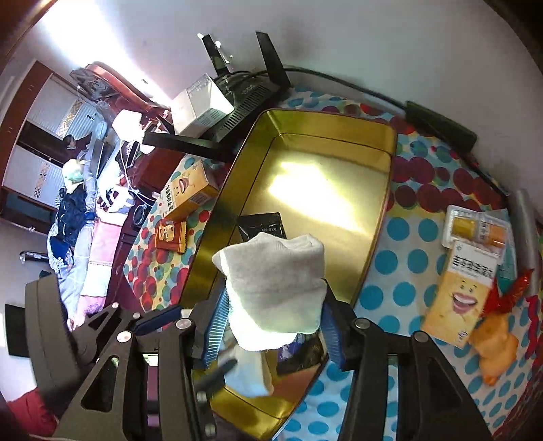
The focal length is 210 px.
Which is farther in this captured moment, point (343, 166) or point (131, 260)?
point (131, 260)

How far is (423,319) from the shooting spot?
0.544 ft

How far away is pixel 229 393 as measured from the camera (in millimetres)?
217

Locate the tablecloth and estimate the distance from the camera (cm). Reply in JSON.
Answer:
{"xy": [400, 265], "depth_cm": 19.3}

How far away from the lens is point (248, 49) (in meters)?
0.243

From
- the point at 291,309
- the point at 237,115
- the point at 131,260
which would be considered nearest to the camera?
the point at 291,309

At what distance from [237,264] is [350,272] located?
15.4cm

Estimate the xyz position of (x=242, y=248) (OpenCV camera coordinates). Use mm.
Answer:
(-13, 10, 97)

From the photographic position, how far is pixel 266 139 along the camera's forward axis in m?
0.263

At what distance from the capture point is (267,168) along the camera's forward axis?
27.1 cm

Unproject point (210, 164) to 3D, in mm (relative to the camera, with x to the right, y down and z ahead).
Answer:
(-95, -99, 309)

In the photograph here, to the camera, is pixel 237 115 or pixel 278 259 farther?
pixel 237 115

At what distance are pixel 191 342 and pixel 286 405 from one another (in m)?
0.218

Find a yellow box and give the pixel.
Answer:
[457, 298]

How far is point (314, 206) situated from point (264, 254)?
15.9 cm

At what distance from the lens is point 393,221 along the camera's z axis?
204mm

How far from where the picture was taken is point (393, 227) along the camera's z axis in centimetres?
20.3

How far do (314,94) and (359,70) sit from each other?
91 millimetres

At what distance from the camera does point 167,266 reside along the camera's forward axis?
0.320 meters
